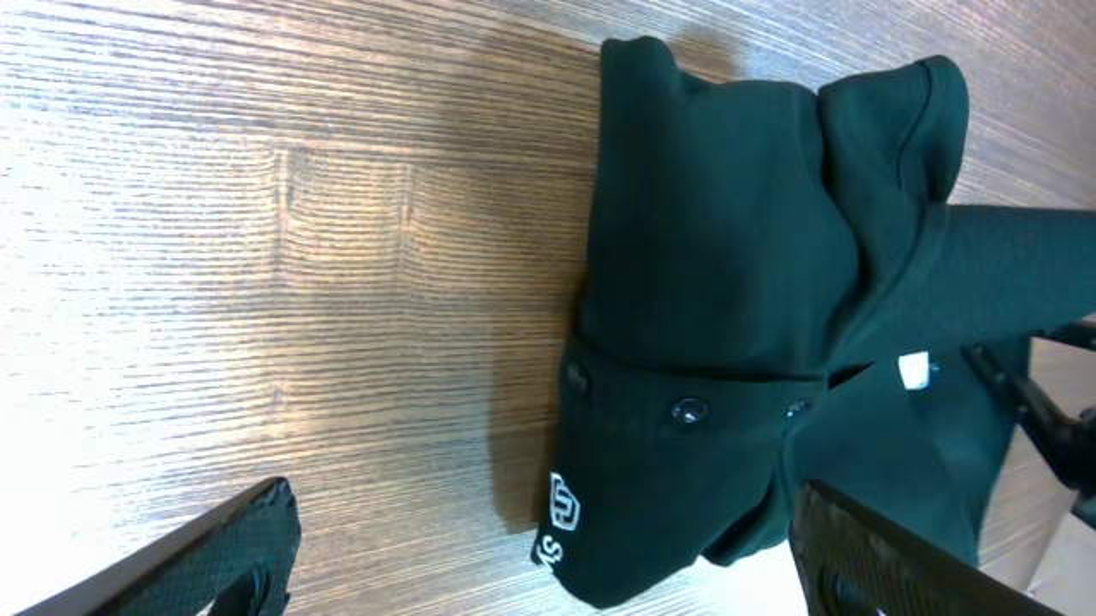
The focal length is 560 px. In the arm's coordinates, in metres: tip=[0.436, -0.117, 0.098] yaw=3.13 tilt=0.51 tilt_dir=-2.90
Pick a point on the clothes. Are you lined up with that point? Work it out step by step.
Clothes: at (720, 293)
Where the gripper would land: (389, 313)
Offset right in the picture ≈ 0.086 m
Offset up in the picture ≈ 0.012 m
Picture right, in the arm's axes = (cos(yaw), sin(yaw)) = (cos(3.13), sin(3.13)) = (-1.000, 0.012)
Picture up, in the arm's axes = (-sin(yaw), cos(yaw)) = (-0.012, -1.000)
Move = offset right × picture right + offset up × picture up = 0.086 × (-1.000, 0.012) + 0.012 × (-0.012, -1.000) = (-0.086, -0.011) m
Goal = tip + move = (0.436, -0.117) + (-0.086, -0.011) = (0.350, -0.128) m
Length of the move = √((-0.086)² + (-0.011)²) = 0.087 m
Lined up (within 0.02 m)? 0.087 ≥ 0.02, so no
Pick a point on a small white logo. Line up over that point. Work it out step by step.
Small white logo: at (562, 503)
Where the gripper would land: (389, 313)
Offset right in the picture ≈ 0.053 m
Offset up in the picture ≈ -0.078 m
Picture right, in the arm's axes = (cos(yaw), sin(yaw)) = (cos(3.13), sin(3.13)) = (-1.000, 0.012)
Picture up, in the arm's axes = (-sin(yaw), cos(yaw)) = (-0.012, -1.000)
Move = offset right × picture right + offset up × picture up = 0.053 × (-1.000, 0.012) + (-0.078) × (-0.012, -1.000) = (-0.052, 0.079) m
Goal = tip + move = (0.436, -0.117) + (-0.052, 0.079) = (0.384, -0.038) m
Length of the move = √((-0.052)² + 0.079²) = 0.095 m
Lined up already (within 0.02 m)? 0.095 ≥ 0.02, so no
